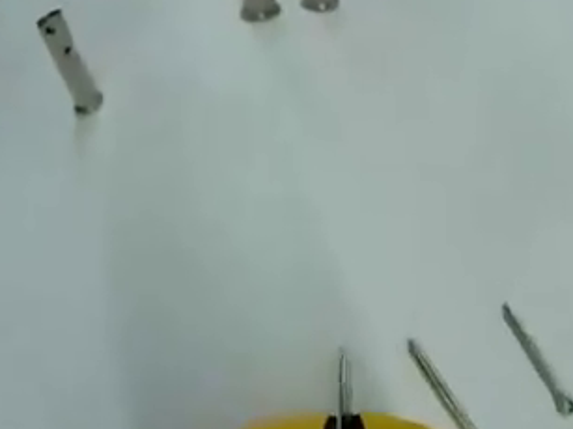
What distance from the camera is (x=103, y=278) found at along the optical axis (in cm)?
14.6

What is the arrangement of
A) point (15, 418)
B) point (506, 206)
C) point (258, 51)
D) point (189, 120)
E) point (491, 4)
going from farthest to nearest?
point (491, 4) > point (258, 51) > point (189, 120) > point (506, 206) > point (15, 418)

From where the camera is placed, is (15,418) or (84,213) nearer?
(15,418)

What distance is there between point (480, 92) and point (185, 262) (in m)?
0.174

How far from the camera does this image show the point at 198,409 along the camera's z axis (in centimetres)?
12.0

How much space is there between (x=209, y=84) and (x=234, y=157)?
5.4 cm

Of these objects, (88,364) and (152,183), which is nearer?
(88,364)

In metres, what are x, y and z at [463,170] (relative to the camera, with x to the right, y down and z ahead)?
(0.079, -0.021, 0.165)

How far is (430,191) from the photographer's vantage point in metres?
0.159

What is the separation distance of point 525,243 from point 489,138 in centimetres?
5.8

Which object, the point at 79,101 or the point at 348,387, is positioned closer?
the point at 348,387

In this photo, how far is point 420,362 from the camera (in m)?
0.123

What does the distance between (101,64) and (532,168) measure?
0.255 meters

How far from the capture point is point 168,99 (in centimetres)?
19.6

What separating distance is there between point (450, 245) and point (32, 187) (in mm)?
199

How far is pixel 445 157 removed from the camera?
6.64 inches

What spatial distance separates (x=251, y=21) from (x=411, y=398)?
8.95 inches

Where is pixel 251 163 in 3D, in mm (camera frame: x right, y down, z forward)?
(-15, -22, 171)

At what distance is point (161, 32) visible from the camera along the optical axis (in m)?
0.233

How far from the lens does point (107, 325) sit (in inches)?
5.36

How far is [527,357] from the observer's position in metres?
0.120

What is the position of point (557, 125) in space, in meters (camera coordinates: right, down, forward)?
(0.149, -0.053, 0.180)

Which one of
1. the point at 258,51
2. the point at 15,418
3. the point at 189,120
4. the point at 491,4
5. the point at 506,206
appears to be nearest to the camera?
the point at 15,418
